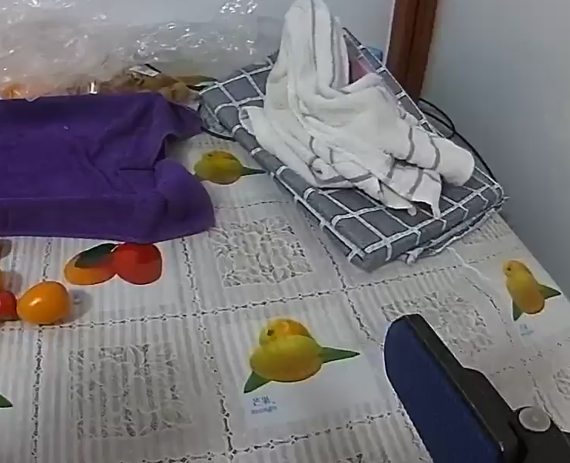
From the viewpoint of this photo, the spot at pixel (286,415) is 30 centimeters away.
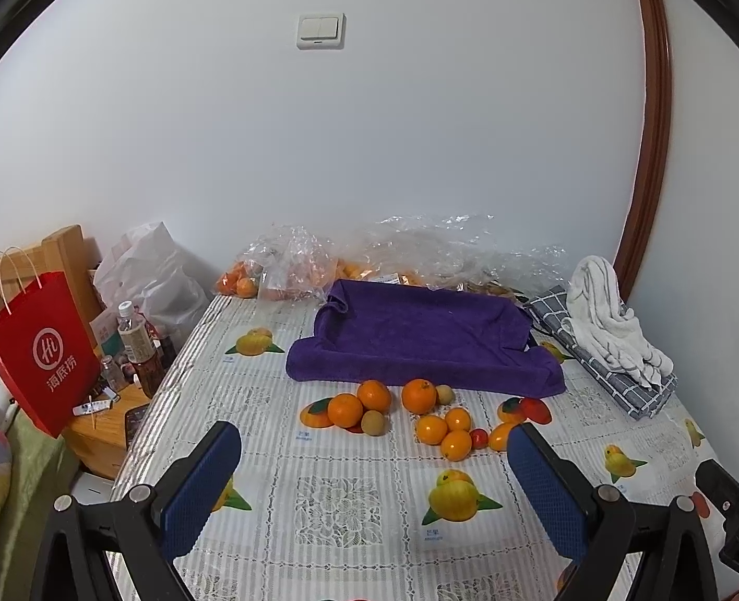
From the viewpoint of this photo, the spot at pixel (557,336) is 52 centimeters away.
